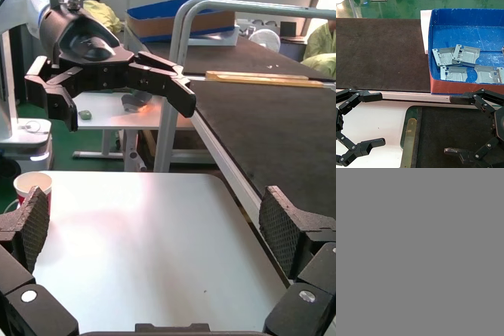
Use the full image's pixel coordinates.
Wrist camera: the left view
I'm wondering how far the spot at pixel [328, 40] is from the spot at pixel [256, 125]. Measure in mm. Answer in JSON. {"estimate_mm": 3227}
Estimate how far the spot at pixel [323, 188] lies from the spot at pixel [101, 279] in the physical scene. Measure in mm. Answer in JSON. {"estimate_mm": 427}
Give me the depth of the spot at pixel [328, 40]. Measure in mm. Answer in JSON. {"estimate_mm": 3474}
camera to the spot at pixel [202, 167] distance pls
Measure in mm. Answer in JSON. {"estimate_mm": 1290}
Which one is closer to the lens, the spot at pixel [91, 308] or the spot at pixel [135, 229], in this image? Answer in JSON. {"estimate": "spot at pixel [91, 308]"}
